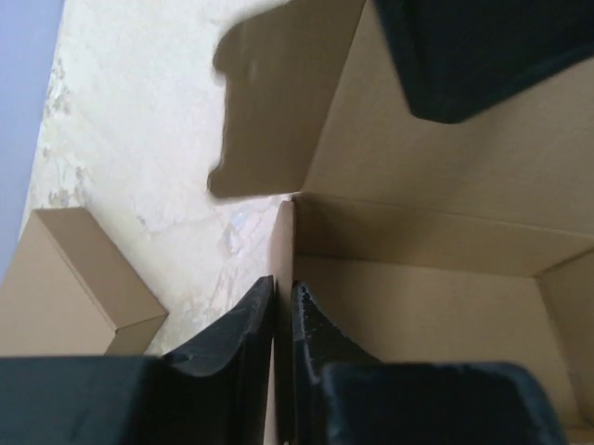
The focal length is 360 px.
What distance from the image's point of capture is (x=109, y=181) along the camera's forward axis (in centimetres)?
42.5

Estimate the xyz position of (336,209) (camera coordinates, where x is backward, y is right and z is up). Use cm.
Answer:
(-16.6, 1.5, 0.8)

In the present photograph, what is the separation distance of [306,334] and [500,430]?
0.198 feet

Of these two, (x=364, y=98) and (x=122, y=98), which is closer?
(x=364, y=98)

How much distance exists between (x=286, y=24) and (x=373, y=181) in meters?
0.074

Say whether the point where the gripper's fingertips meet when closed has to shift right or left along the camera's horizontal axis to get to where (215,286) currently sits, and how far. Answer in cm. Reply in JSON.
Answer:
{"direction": "left", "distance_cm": 7.8}

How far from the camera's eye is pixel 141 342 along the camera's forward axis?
38.5 centimetres

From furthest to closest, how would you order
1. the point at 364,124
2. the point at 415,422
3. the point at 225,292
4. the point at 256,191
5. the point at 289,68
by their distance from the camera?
the point at 225,292
the point at 256,191
the point at 364,124
the point at 289,68
the point at 415,422

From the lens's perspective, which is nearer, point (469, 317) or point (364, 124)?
point (364, 124)

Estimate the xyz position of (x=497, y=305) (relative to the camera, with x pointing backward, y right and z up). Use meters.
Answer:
(-0.220, 0.120, -0.049)

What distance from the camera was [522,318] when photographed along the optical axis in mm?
221

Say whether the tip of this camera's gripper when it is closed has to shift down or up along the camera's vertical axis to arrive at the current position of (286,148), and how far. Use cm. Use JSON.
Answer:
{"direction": "up", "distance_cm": 5.2}

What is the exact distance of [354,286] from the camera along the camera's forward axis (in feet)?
0.680

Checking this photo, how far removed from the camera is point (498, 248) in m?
0.198

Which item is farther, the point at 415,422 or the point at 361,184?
the point at 361,184

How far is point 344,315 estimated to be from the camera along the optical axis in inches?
7.78

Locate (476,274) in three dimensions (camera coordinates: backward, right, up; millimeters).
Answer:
(-226, 109, -31)

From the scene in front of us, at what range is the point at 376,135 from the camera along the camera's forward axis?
12.7 centimetres

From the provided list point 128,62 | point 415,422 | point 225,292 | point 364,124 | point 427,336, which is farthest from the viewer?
point 128,62

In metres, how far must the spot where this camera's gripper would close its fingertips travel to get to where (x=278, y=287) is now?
0.013

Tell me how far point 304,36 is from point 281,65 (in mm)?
10

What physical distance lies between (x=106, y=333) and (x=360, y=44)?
350mm

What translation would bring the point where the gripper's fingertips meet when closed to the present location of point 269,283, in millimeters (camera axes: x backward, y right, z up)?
(13, -4, 3)

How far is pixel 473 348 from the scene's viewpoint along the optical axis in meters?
0.206

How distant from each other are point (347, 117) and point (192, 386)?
99 millimetres

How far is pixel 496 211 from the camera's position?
0.542 feet

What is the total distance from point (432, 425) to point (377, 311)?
179 millimetres
